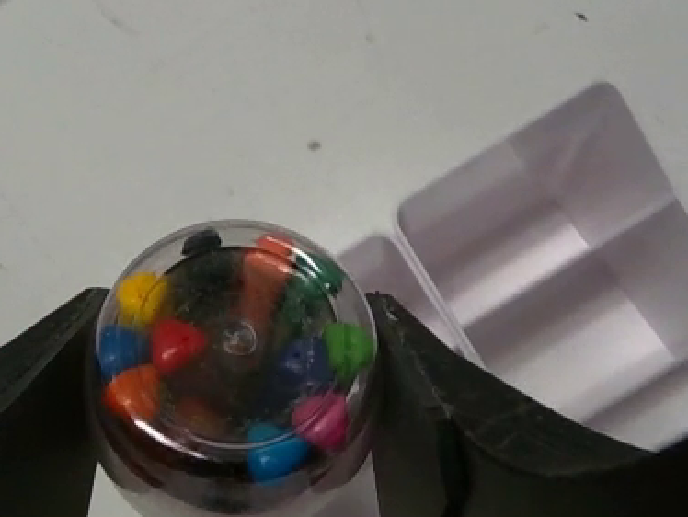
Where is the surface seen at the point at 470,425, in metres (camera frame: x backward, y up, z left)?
(-0.082, -0.018, -0.014)

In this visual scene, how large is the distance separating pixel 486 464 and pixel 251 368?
58 millimetres

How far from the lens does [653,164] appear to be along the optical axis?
10.84 inches

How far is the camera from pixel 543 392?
0.371 m

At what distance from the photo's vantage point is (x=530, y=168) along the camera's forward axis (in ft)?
1.046

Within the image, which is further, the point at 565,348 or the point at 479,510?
the point at 565,348

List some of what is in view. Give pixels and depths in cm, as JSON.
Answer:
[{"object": "containers", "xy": [593, 286], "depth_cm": 37.9}]

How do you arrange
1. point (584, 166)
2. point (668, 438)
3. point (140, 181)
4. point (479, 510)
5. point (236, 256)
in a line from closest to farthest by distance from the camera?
point (479, 510)
point (236, 256)
point (584, 166)
point (668, 438)
point (140, 181)

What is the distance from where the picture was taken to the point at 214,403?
0.116 m

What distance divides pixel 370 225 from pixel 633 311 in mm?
139

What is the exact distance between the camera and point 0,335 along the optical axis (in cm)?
41.3

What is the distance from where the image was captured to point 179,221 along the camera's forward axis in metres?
0.416

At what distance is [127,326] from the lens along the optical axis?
12.0 centimetres

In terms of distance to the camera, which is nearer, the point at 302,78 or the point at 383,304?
the point at 383,304

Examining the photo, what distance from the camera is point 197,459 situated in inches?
4.33

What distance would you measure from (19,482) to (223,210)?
1.087ft

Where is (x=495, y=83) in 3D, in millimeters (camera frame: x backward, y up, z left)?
(-413, 98, -84)

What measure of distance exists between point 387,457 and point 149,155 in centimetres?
34.3
